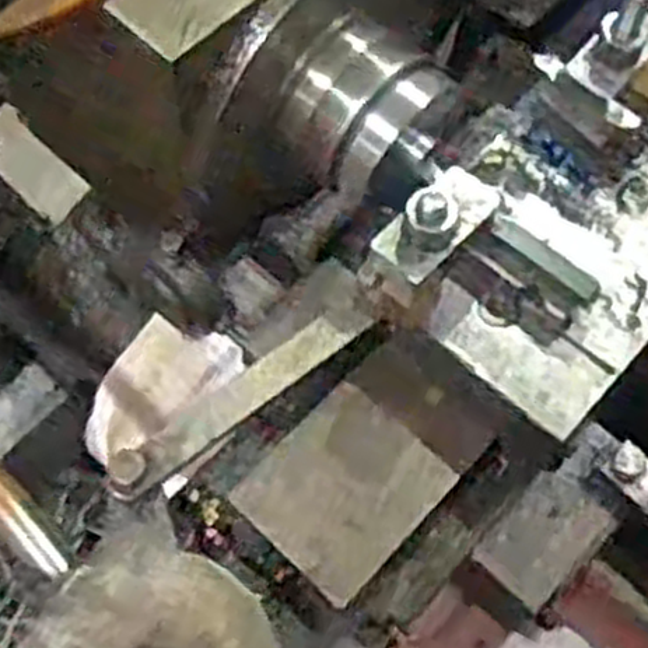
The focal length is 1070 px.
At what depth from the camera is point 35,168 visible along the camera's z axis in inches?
26.92

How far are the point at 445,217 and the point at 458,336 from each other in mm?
63

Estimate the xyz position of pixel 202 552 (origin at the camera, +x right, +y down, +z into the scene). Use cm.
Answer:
(-5.2, 9.7, 46.6)

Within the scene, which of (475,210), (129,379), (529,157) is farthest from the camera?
(129,379)

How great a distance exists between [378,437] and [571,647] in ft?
0.59

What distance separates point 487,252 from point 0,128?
0.36m

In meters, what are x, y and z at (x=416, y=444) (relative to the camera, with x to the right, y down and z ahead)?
(0.041, 0.052, 0.472)

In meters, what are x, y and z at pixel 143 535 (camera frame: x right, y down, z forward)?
(-0.074, 0.086, 0.450)

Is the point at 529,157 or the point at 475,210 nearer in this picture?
the point at 475,210

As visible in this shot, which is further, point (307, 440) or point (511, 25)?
point (511, 25)

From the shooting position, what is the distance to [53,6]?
1.267ft

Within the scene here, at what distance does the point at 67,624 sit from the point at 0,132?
353 mm

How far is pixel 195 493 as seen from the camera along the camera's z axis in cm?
47.3

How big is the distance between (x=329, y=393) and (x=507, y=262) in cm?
9.8

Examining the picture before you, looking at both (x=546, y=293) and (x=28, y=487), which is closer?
(x=546, y=293)

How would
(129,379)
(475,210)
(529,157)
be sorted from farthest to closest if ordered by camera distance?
(129,379) > (529,157) > (475,210)

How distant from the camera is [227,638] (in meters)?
0.43

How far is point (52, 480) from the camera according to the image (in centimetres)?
70.0

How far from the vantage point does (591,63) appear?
468 millimetres

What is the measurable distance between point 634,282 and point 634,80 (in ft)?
0.32

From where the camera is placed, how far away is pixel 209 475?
47.9cm

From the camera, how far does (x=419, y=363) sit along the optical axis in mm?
481

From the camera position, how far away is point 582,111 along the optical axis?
0.48m
